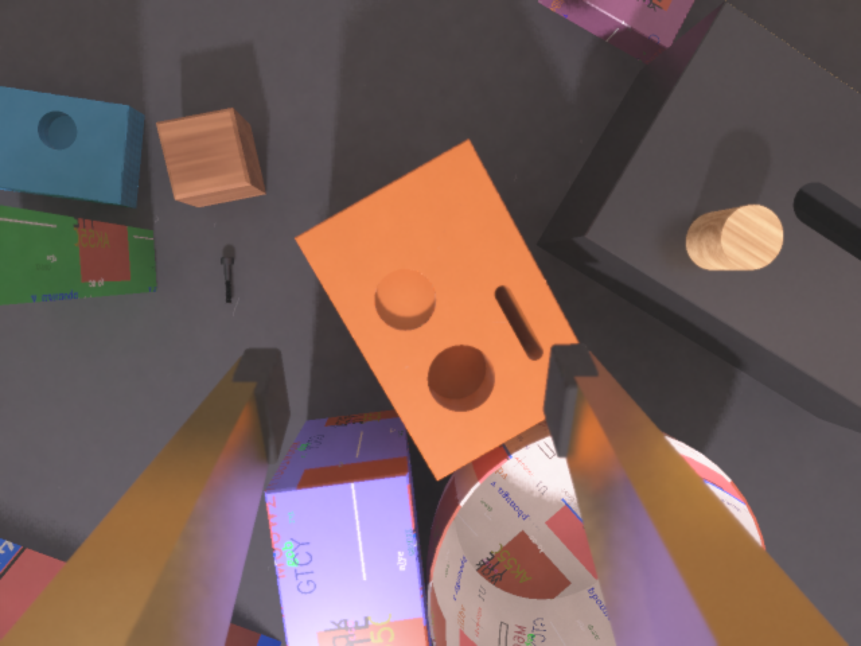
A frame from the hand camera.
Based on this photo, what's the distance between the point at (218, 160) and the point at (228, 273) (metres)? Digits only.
0.05

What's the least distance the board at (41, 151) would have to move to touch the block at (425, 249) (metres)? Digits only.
0.08

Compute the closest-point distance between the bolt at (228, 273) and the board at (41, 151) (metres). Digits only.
0.04

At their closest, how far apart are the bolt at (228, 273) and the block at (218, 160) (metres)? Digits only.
0.02

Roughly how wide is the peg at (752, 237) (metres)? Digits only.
0.02

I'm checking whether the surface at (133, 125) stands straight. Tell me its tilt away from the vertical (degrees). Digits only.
1

